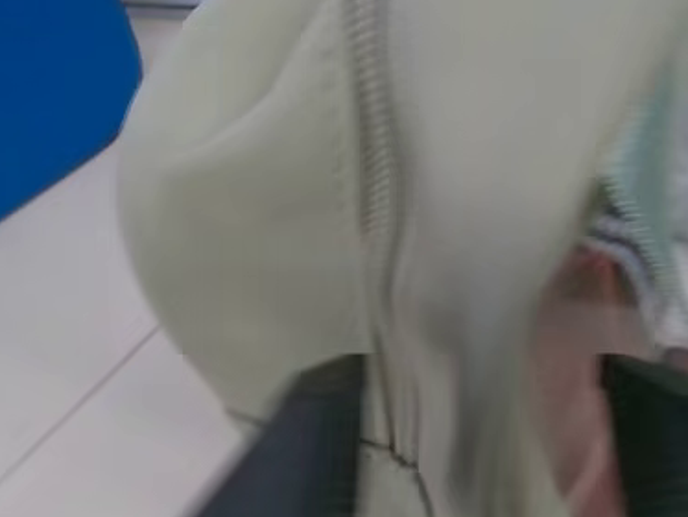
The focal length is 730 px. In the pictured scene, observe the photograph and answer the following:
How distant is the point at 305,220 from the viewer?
0.109 m

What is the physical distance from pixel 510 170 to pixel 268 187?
1.62 inches

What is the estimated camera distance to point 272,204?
0.361 ft

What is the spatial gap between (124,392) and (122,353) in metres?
0.018

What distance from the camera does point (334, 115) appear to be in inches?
3.88

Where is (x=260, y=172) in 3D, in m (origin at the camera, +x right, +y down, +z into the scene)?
(-0.012, -0.012, 0.107)

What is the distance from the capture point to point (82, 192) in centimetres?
34.2

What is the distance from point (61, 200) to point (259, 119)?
0.860 ft

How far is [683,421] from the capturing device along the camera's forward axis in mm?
73

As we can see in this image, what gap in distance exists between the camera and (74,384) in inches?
10.61

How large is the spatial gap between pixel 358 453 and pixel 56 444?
0.204m

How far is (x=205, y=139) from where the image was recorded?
11.5cm

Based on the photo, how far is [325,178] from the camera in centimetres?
10.3

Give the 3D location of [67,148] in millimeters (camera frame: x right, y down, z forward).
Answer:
(-125, -49, 350)

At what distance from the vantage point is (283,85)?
10.3 cm

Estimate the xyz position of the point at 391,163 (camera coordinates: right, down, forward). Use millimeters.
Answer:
(6, -12, 95)
